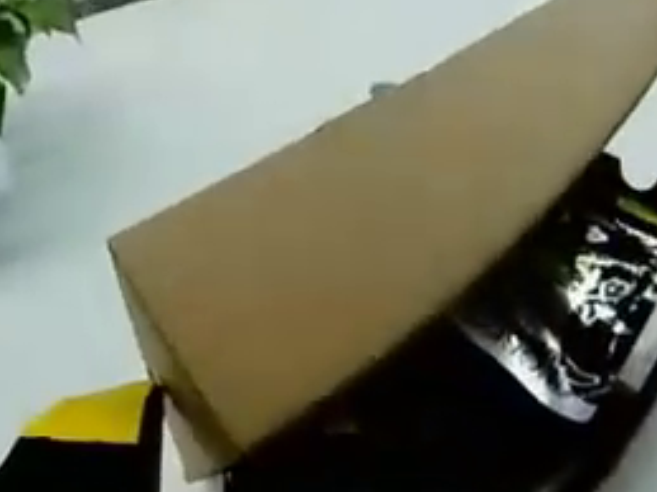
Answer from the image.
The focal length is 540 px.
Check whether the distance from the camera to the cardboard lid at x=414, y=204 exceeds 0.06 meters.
yes

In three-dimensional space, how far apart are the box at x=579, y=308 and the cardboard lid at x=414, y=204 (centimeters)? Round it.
About 20 centimeters.

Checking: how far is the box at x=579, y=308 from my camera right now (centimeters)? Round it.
The camera is 26 centimeters from the box at x=579, y=308.

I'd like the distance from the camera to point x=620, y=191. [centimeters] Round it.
31 centimeters from the camera.

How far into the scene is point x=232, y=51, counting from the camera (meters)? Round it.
Close to 0.68 meters.

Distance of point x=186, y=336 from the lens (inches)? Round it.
I'd say 3 inches.

